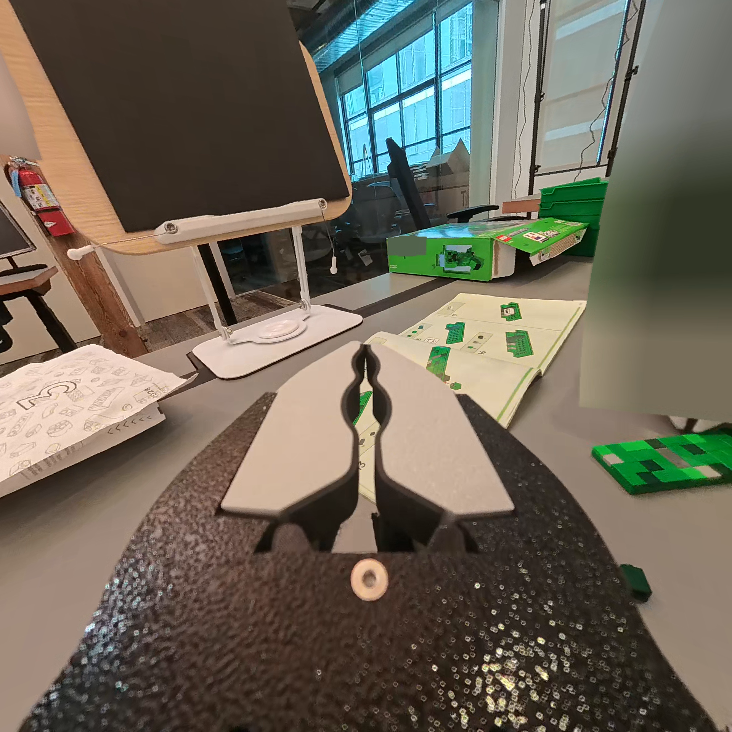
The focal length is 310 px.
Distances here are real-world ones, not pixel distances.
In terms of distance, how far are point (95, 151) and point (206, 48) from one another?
17.7cm

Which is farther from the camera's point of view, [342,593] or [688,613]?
[688,613]

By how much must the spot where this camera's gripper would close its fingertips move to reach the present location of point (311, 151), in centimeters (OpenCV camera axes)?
(-7.5, -28.2, 27.4)

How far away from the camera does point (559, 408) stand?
24.3 cm

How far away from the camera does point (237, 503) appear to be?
0.212ft

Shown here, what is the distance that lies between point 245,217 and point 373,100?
5.969 m

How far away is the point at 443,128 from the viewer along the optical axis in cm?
427.9

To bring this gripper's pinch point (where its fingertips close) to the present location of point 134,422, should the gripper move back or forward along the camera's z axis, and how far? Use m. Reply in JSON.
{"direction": "forward", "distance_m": 0.116}

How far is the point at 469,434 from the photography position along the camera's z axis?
0.269 feet

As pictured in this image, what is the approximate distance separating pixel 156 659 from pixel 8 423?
13.34 inches

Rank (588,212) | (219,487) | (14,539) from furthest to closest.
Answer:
1. (588,212)
2. (14,539)
3. (219,487)

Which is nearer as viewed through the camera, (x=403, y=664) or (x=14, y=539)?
(x=403, y=664)

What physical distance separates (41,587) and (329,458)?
22.6cm

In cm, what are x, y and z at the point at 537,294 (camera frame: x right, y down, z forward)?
(26.2, -10.9, 47.0)

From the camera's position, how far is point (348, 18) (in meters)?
3.804

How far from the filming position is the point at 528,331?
362mm

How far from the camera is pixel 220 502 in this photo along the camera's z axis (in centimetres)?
6.5

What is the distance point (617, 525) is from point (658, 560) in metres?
0.019

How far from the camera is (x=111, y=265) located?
2890mm

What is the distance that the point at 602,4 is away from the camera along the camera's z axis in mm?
2912

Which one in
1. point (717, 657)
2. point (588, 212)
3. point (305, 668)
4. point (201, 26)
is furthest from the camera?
point (588, 212)

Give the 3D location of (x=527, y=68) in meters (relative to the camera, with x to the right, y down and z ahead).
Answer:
(1.736, -3.199, 3.302)

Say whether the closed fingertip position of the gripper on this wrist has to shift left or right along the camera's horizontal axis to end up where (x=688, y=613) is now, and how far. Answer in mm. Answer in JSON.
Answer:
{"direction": "right", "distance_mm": 132}

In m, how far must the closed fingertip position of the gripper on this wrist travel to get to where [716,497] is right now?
0.206

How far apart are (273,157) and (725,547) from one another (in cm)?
51.3

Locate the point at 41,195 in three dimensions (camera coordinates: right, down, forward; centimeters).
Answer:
(-166.1, -87.3, 157.2)

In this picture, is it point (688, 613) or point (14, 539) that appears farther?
point (14, 539)
